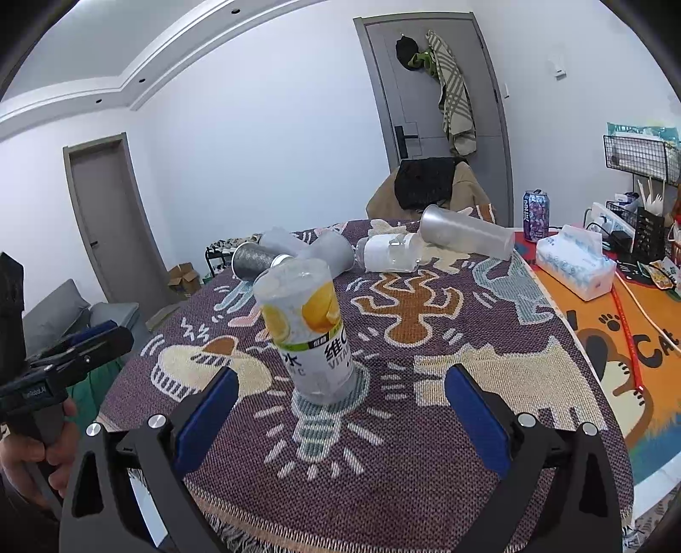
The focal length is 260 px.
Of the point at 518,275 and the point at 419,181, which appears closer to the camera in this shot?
the point at 518,275

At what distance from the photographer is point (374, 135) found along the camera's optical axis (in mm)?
1556

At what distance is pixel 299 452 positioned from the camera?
0.643ft

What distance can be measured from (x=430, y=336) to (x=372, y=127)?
1.714 m

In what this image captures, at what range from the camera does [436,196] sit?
95.8 centimetres

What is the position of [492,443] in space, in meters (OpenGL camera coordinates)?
(0.050, -0.050, -0.065)

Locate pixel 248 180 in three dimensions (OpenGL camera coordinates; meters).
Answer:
(-0.743, 0.900, -1.885)

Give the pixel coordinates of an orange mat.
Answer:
(605, 332)

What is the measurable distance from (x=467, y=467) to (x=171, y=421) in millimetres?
196

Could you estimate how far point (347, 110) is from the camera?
1496mm

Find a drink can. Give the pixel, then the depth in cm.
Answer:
(535, 215), 42.6 cm

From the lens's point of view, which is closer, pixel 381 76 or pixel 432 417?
pixel 432 417

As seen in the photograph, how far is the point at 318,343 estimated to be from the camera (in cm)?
19.7

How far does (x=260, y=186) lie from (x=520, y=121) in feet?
6.352

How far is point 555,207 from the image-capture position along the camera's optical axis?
0.951 meters

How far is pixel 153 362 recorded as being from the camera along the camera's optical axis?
1.097ft

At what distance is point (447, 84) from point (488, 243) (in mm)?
1454

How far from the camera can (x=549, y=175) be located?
0.934 meters

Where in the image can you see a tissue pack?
[575, 260]

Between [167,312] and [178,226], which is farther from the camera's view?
[167,312]
